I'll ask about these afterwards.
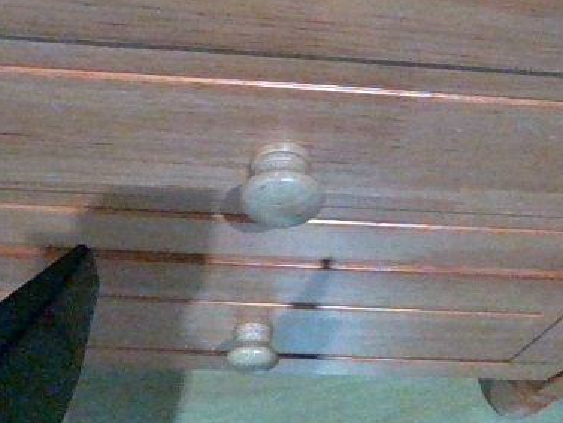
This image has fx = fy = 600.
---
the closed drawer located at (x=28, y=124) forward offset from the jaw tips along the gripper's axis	61 mm
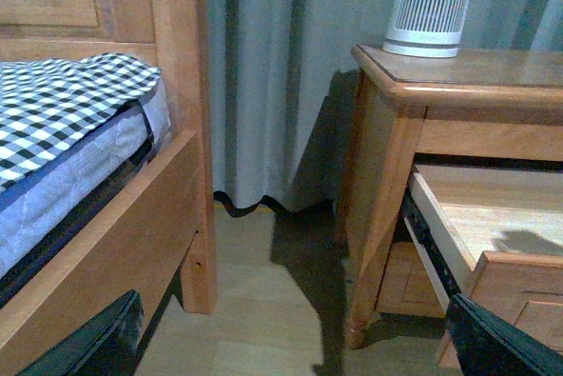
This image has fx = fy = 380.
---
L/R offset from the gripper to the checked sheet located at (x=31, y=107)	193 mm to the left
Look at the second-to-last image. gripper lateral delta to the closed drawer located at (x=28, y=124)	75 mm to the left
